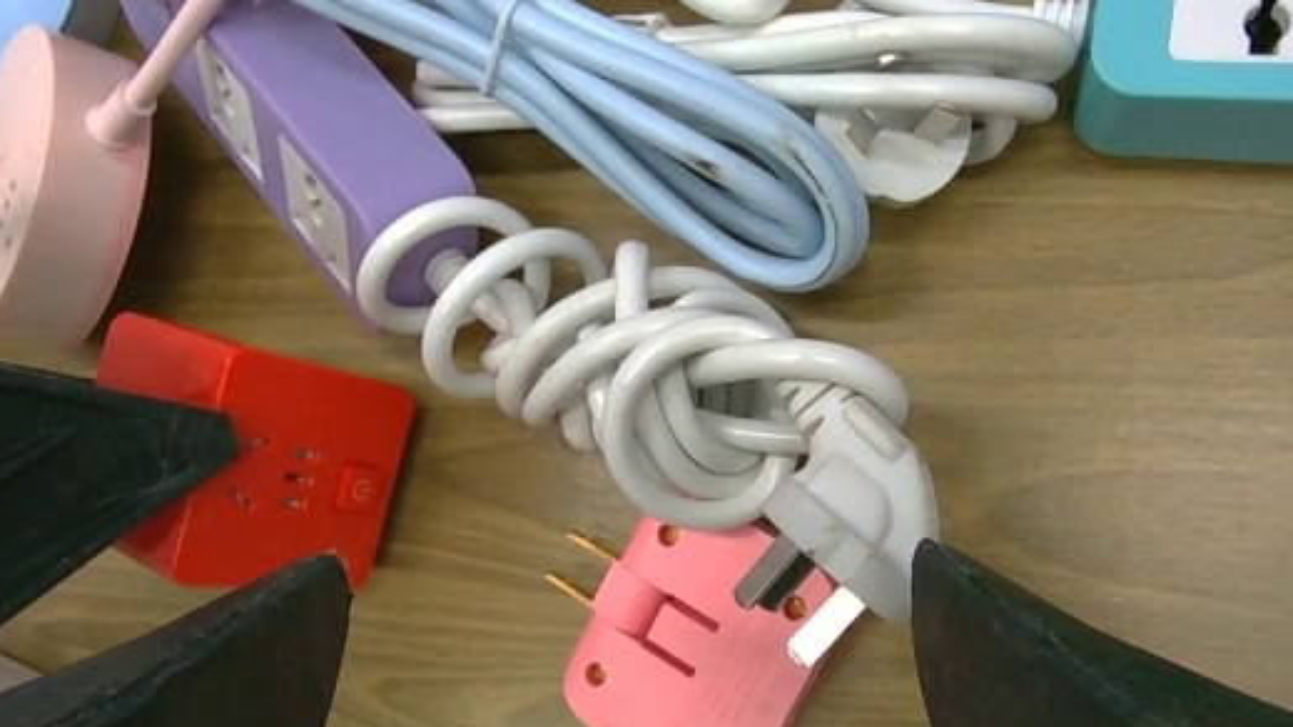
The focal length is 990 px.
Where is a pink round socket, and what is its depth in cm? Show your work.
Location: (43, 215)
Edge pixels: (7, 337), (90, 45)
Size in the image = √((90 − 7)² + (337 − 45)²) = 304 px
True size ≈ 9.3 cm
Distance from the camera = focal length × true size / size in the image = 990 × 9.3 / 304 = 30.3 cm
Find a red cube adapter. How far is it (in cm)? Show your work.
Location: (310, 486)
Edge pixels: (203, 586), (268, 351)
Size in the image = √((268 − 203)² + (586 − 351)²) = 244 px
True size ≈ 6.1 cm
Distance from the camera = focal length × true size / size in the image = 990 × 6.1 / 244 = 24.8 cm
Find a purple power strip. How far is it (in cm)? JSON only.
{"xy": [320, 133], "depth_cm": 24.9}
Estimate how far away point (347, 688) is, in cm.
28.9
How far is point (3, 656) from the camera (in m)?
0.340
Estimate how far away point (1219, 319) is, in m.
0.221
